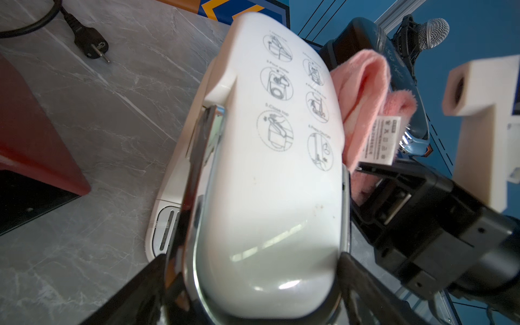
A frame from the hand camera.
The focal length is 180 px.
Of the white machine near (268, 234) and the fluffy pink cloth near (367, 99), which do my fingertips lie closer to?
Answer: The white machine.
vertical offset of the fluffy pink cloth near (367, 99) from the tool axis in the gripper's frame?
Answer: 6.4 cm up.
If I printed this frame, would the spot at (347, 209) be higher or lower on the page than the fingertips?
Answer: Higher.
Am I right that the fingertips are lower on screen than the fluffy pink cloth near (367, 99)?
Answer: Yes.
